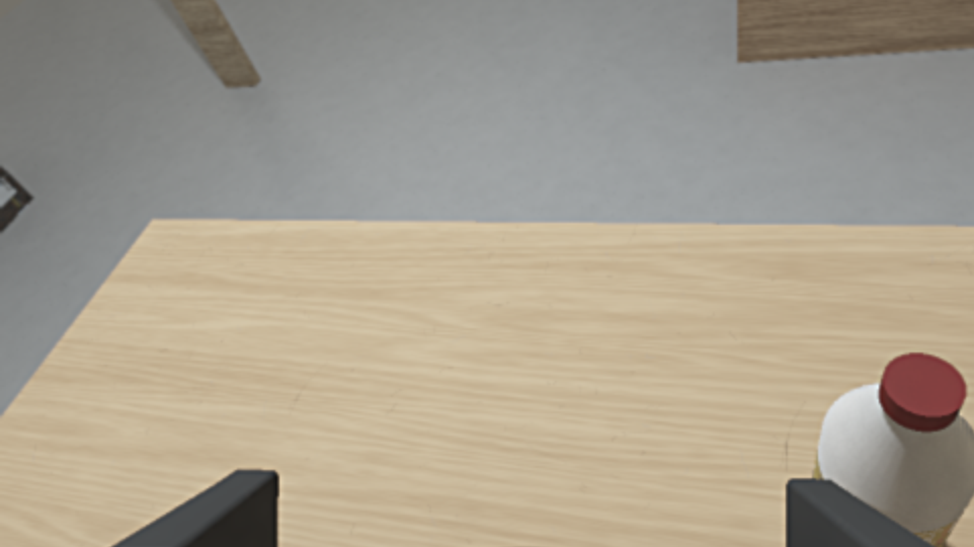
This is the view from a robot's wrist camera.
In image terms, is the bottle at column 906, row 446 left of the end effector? nope
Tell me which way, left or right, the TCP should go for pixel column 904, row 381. right
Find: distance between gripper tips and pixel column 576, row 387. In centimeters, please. approx. 39.6 centimeters
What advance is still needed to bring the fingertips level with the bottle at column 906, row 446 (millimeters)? approx. 160 millimeters
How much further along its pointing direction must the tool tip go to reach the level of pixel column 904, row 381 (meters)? approx. 0.153 meters
